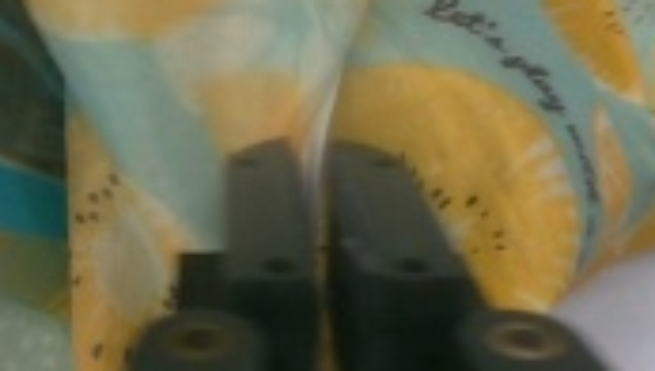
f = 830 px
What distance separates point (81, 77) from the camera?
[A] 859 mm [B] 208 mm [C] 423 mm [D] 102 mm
[D] 102 mm
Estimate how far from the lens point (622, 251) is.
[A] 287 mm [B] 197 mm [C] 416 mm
[B] 197 mm
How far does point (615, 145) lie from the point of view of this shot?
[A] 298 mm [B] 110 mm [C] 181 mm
[C] 181 mm
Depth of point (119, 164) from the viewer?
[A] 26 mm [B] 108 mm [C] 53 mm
[B] 108 mm
